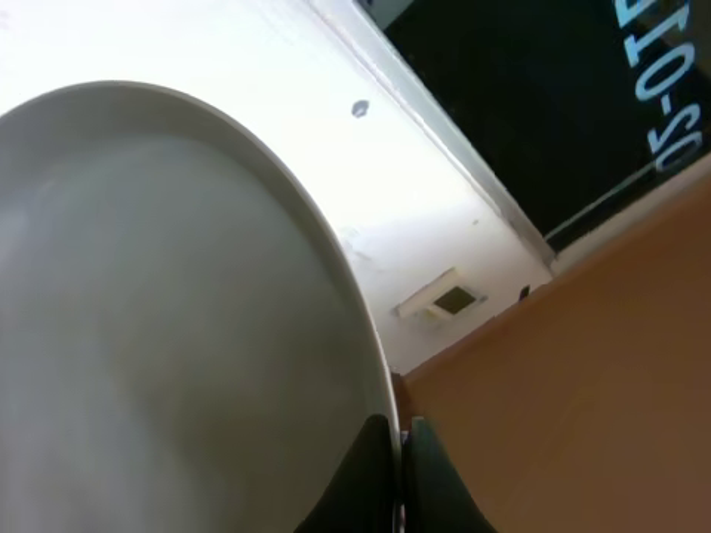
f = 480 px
The camera is separated from point [405, 280] by 74.9cm.
From the look of it, point [5, 418] is 15.3cm from the camera.
Point [602, 70] lies at roughly 63.2cm from the camera.
From the look of it, point [117, 369] is 14.3cm from the camera.
The range from the camera to point [12, 322] is 15.1cm.
In this image, the depth of point [85, 399] is roughly 14.6cm.
Point [157, 399] is at a depth of 13.9cm.
